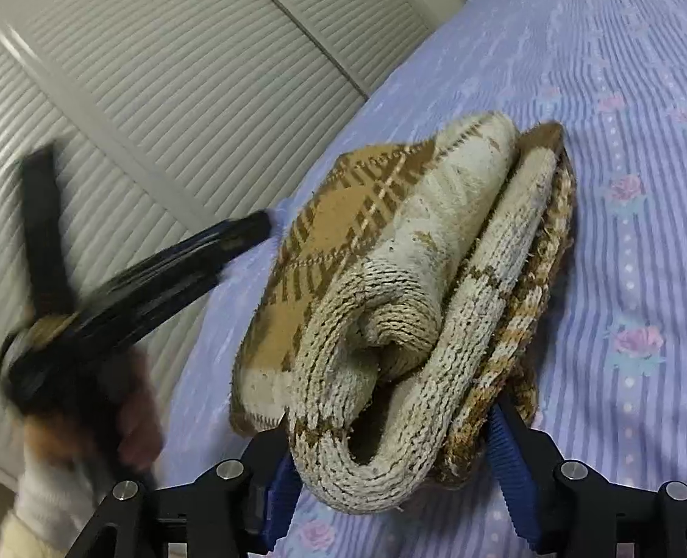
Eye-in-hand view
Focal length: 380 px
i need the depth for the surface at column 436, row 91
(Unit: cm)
38.1 centimetres
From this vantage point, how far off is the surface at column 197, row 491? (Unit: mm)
67 millimetres
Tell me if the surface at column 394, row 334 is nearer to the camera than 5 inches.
yes
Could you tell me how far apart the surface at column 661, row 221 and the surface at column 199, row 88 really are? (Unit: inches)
49.3 inches
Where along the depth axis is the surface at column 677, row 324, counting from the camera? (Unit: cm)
8.4 centimetres
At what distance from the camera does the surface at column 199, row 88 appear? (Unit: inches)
40.9 inches
